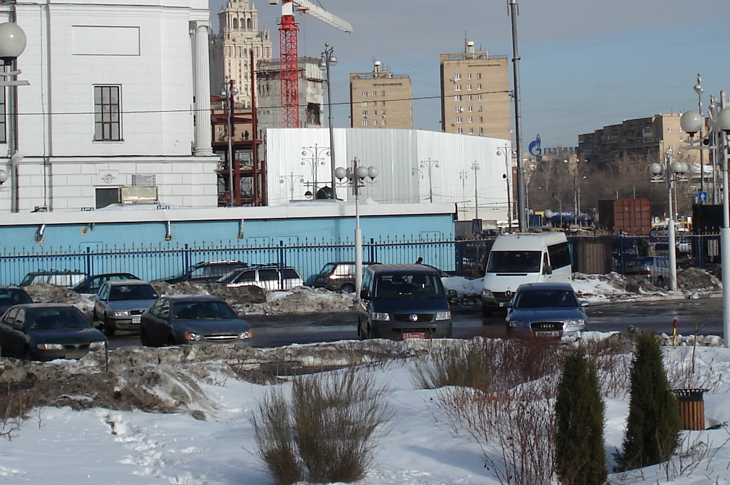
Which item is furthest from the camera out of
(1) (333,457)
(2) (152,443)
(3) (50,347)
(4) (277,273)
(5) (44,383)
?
(4) (277,273)

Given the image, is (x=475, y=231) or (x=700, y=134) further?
(x=475, y=231)

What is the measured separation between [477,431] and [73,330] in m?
14.4

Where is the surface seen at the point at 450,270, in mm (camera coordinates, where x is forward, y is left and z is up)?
(50695, -3667, -1164)

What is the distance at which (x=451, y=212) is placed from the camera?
171ft

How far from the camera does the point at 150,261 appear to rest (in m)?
48.7

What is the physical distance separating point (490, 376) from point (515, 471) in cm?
426

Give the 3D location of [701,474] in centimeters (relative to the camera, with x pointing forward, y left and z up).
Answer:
(1128, -320, -221)

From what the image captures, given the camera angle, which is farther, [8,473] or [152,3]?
[152,3]

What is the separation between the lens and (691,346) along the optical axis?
64.3ft

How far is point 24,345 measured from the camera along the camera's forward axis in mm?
25321

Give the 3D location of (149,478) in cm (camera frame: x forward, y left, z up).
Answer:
(1225, 214, -234)

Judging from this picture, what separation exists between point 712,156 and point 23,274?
2769 cm

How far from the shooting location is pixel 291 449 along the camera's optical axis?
38.6 ft

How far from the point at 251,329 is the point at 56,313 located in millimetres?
4823

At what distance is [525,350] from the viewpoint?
16.0 meters

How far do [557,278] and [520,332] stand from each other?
13.4 metres

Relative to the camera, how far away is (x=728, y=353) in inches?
739

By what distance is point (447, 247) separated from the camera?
166ft

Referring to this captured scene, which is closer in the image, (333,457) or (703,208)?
(333,457)

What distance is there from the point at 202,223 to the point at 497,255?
18.9 meters

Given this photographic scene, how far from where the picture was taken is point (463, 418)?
13.8 meters

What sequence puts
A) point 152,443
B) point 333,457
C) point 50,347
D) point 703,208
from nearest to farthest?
1. point 333,457
2. point 152,443
3. point 50,347
4. point 703,208
